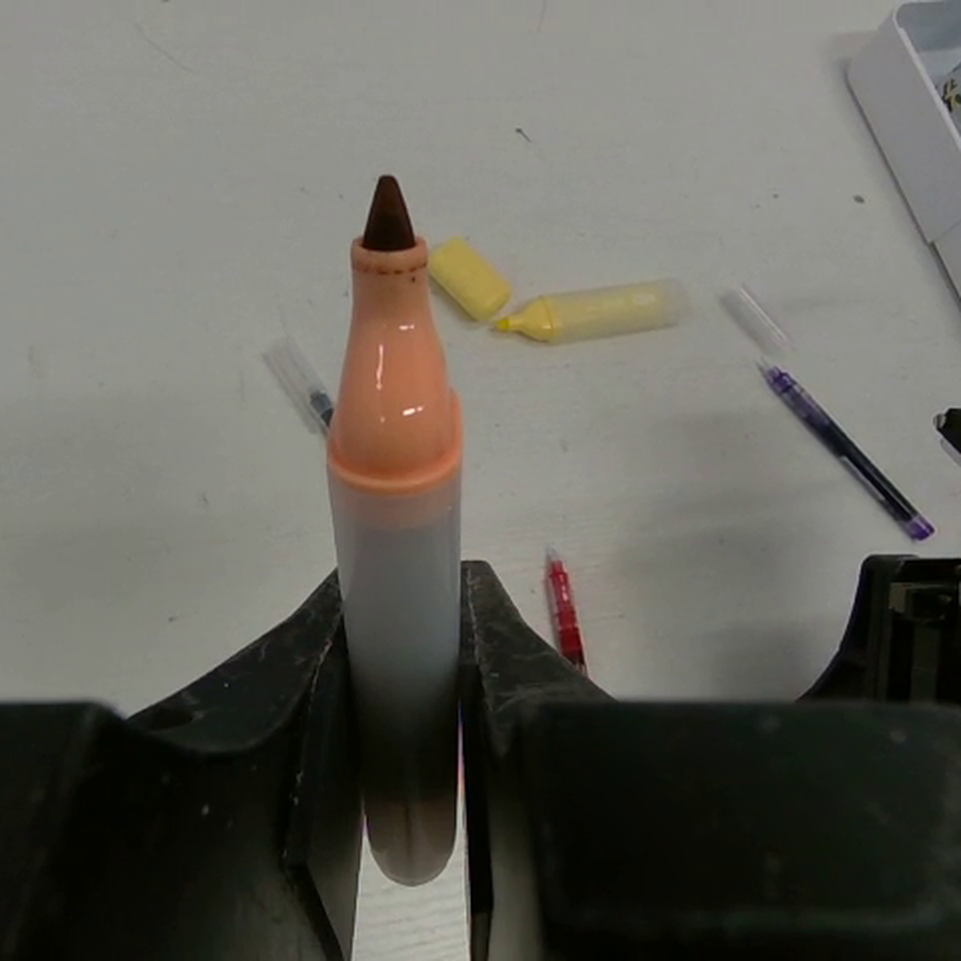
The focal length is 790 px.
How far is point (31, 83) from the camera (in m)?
0.378
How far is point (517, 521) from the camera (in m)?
0.362
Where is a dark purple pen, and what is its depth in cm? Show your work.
Location: (803, 405)
Opposite edges: (762, 361), (927, 537)
Size in the image = √((927 − 762)² + (537 − 361)²) = 241 px
Actual size ≈ 12.2 cm
Depth = focal length × actual size / size in the image = 790 × 12.2 / 241 = 40.0 cm
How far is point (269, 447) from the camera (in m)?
0.350
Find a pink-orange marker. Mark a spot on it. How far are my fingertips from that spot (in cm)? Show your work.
Where the fingertips would meet: at (419, 576), depth ≈ 14.9 cm
Pink-orange marker: at (397, 425), depth ≈ 7.9 cm
Ahead = object depth − fingertip depth = 7.9 − 14.9 = -7.0 cm
Right of the fingertips ≈ 0.0 cm
Down from the fingertips ≈ -2.3 cm
Straight-line distance = √(ahead² + right² + down²) = √((-7.0)² + 0.0² + (-2.3)²) = 7.4 cm
